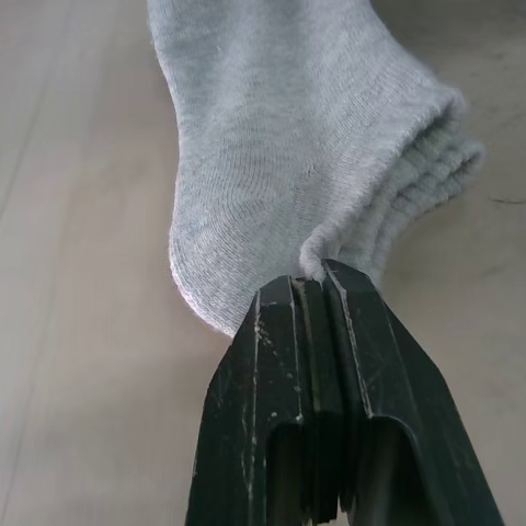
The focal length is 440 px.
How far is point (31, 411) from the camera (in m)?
0.12
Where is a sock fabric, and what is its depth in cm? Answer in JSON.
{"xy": [320, 141], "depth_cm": 12.8}
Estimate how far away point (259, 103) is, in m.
0.14
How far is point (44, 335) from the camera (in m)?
0.14
